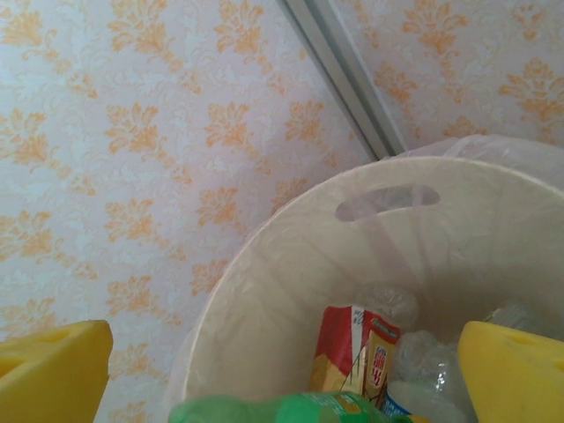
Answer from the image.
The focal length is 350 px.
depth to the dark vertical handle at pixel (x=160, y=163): No dark vertical handle visible
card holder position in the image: Not in the image
